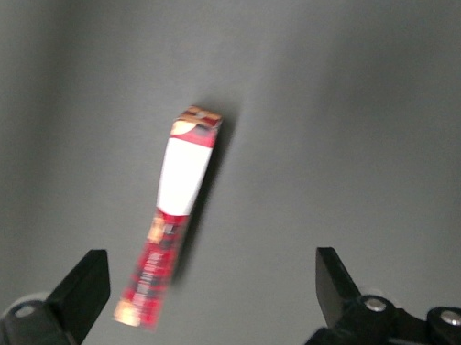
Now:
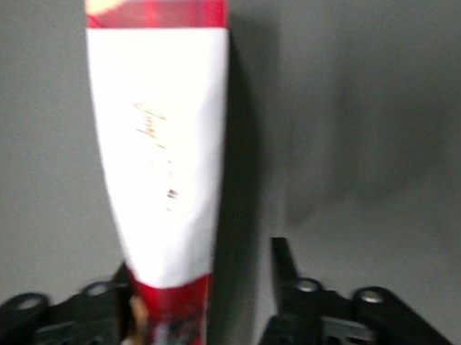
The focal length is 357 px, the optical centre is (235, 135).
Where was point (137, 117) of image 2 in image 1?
[183, 167]
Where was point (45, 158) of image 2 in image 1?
[125, 155]
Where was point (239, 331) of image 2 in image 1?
[195, 250]
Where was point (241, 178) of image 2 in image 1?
[211, 184]
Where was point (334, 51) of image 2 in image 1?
[262, 142]
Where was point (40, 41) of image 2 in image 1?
[136, 105]
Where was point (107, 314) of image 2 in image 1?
on the gripper
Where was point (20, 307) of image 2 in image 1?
on the gripper
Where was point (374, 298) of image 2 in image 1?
on the gripper
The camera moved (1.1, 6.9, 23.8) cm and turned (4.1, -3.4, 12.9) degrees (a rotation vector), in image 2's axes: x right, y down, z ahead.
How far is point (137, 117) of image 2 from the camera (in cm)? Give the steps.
Match in image 1: (183, 167)
Lens distortion: small
With the camera's turn undone = (183, 167) rotated by (-4.1, 3.4, -12.9) degrees = (215, 201)
Shift in y = 201 − 117 = 84 px
Pixels from centre = 201 − 135 = 66 px
Depth = (focal length × move down − pixels from centre × move ahead) ÷ shift = (357 × 6.9 − 66 × 23.8) ÷ 84 = (2463.3 − 1570.8) ÷ 84 = 892.5 ÷ 84 = 10.6 cm
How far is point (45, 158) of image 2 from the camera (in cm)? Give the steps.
Match in image 1: (125, 155)
Lens distortion: small
With the camera's turn undone = (125, 155) rotated by (-4.1, 3.4, -12.9) degrees = (157, 202)
Shift in x = 157 − 45 = 112 px
Pixels from centre = 157 − 235 = -78 px
Depth = (focal length × move right − pixels from centre × move ahead) ÷ shift = (357 × 1.1 − (-78) × 23.8) ÷ 112 = (392.7 − (-1856.4)) ÷ 112 = 2249.1 ÷ 112 = 20.1 cm
